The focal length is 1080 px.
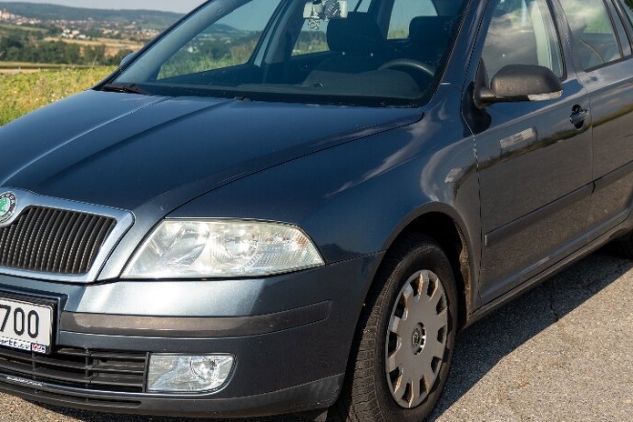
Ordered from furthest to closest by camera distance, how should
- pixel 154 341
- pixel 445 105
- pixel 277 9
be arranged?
pixel 277 9 → pixel 445 105 → pixel 154 341

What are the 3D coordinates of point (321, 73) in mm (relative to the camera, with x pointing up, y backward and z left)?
(583, -4571, -23)

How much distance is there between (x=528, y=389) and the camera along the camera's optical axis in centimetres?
438

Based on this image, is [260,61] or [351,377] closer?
[351,377]

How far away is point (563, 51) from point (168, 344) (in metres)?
2.80

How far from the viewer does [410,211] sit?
374 cm

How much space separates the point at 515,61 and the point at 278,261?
198cm

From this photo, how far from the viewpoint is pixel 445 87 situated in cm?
430

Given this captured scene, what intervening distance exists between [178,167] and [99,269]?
0.48 m

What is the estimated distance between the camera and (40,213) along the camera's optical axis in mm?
3472

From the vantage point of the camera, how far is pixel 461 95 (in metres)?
4.32

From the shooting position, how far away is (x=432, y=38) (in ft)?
14.9

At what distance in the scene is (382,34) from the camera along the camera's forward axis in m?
4.70

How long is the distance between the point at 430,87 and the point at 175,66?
4.35 ft

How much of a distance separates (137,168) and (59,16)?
3778 cm

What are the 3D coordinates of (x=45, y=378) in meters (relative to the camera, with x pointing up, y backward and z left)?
(-0.53, -3.44, 0.86)

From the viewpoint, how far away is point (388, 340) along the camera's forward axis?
12.3ft

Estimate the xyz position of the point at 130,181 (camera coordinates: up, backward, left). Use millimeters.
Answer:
(97, -3530, 606)

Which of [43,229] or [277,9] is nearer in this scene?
[43,229]

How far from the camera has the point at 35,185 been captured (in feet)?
11.7

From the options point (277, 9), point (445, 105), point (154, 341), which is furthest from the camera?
point (277, 9)

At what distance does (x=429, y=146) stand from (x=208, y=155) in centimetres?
84
